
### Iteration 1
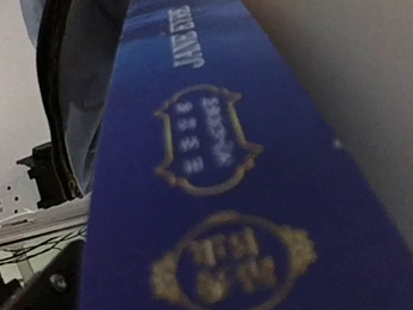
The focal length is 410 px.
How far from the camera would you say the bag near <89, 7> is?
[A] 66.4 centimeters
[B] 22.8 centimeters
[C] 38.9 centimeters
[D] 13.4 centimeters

[B]


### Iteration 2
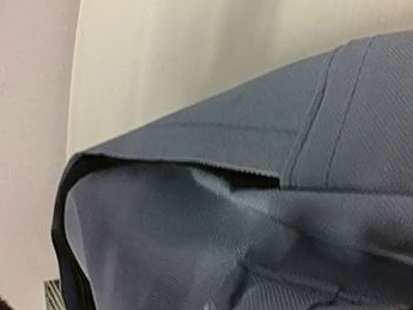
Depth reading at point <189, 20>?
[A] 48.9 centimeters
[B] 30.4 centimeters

[B]


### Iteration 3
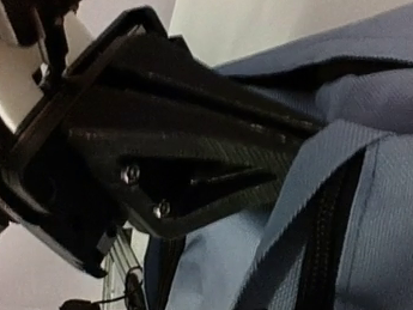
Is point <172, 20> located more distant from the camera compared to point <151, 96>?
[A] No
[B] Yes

[B]

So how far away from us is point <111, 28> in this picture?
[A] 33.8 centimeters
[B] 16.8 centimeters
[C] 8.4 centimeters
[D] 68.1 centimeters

[B]

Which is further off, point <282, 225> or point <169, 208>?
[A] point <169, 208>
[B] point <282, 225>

[A]

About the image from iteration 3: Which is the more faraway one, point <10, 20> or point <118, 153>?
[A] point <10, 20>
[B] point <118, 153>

[B]

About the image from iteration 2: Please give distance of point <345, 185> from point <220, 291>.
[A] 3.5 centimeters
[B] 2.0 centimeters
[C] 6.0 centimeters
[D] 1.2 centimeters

[C]

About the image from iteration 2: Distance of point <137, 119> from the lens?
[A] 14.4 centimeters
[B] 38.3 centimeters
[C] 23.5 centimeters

[B]

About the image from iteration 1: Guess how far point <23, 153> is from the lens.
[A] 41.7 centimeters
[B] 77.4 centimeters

[B]

